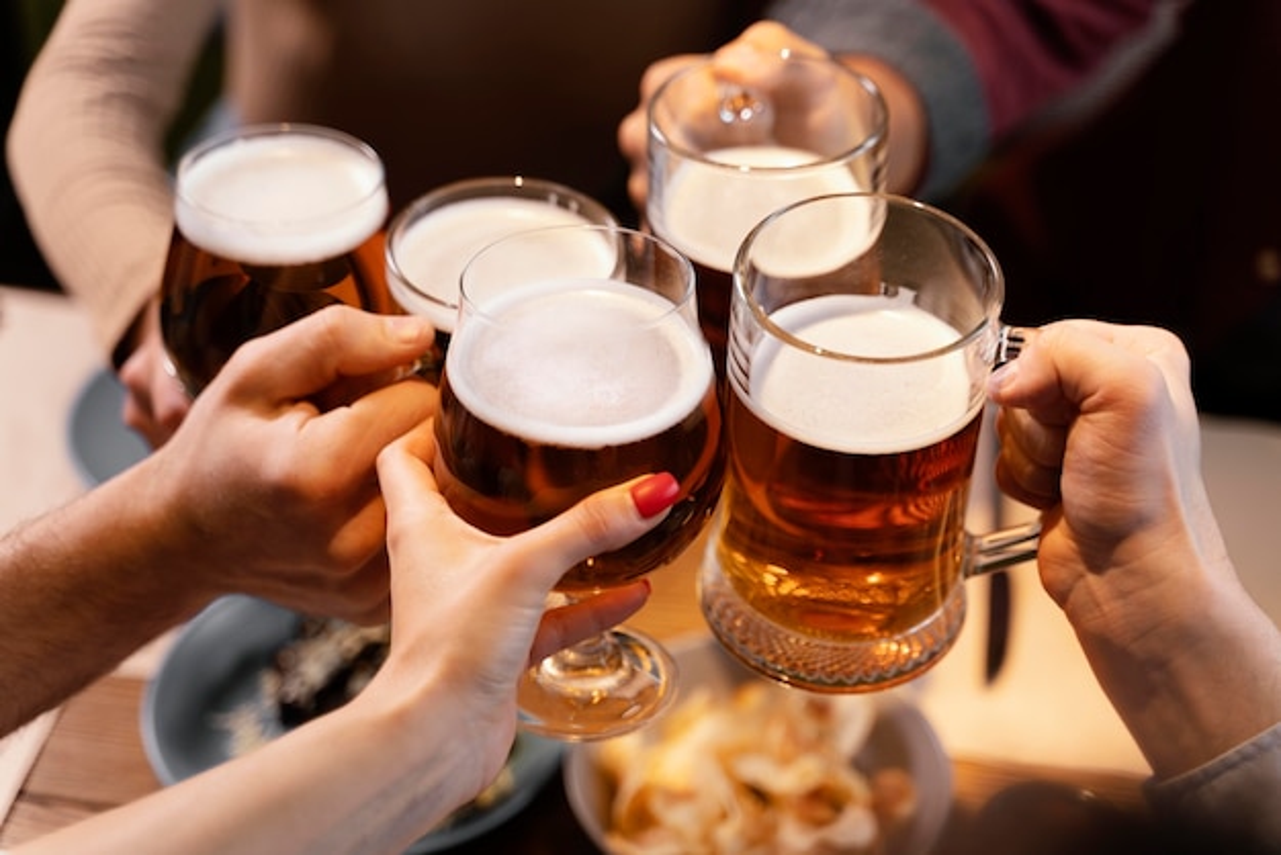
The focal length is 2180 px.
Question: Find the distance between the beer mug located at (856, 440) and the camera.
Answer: 0.617 m

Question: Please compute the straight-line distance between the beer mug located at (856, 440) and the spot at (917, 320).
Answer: 0.067 m

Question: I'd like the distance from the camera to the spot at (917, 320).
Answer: 0.668 m

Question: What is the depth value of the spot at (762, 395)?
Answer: 0.632 m

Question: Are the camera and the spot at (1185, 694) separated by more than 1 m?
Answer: nope

